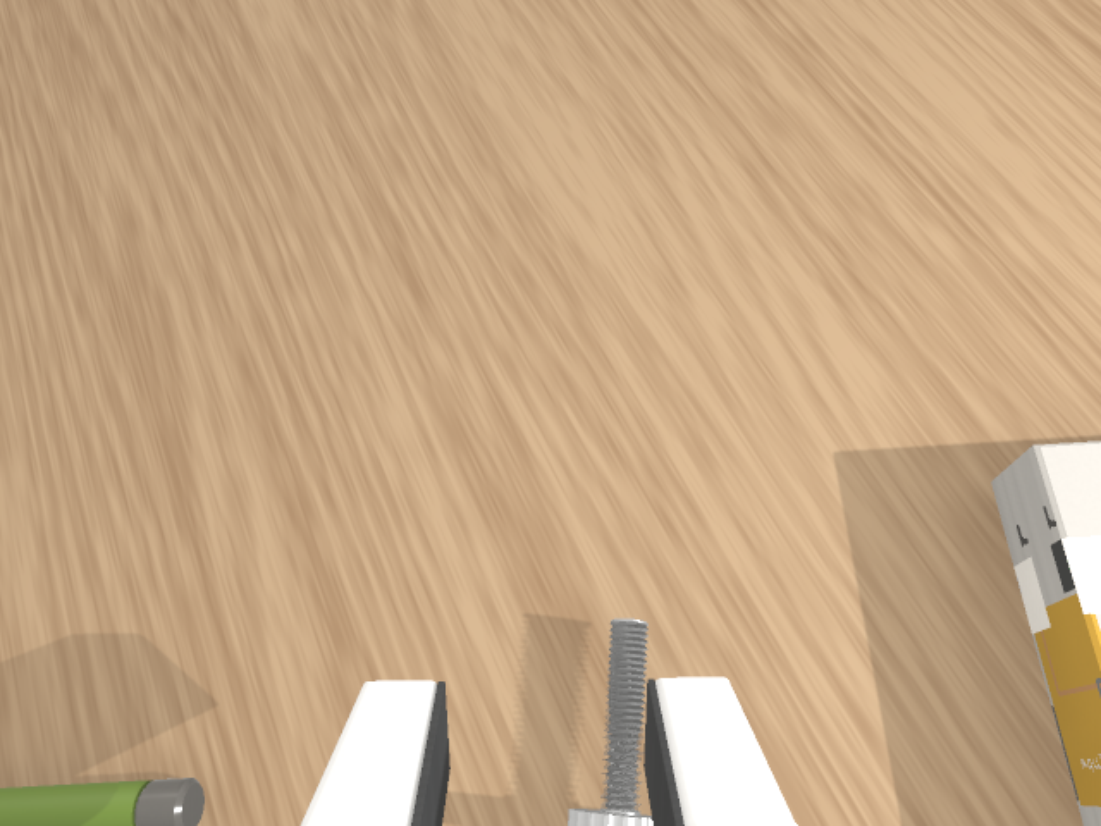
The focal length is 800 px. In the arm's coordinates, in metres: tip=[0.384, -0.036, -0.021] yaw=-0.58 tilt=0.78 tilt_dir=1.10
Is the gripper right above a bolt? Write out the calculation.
Bolt: at (621, 728)
Spot straight below the gripper: (581, 743)
Offset right in the picture ≈ 0.008 m
Offset up in the picture ≈ 0.002 m
Picture right, in the arm's axes = (cos(yaw), sin(yaw)) = (cos(-0.58), sin(-0.58)) = (0.836, -0.548)
Picture up, in the arm's axes = (-sin(yaw), cos(yaw)) = (0.548, 0.836)
Move = offset right * picture right + offset up * picture up = 0.008 * (0.836, -0.548) + 0.002 * (0.548, 0.836) = (0.008, -0.003) m
Goal = tip + move = (0.384, -0.036) + (0.008, -0.003) = (0.392, -0.039) m
Length of the move = sqrt(0.008^2 + (-0.003)^2) = 0.009 m
Lined up (within 0.02 m)? 0.009 < 0.02, so yes
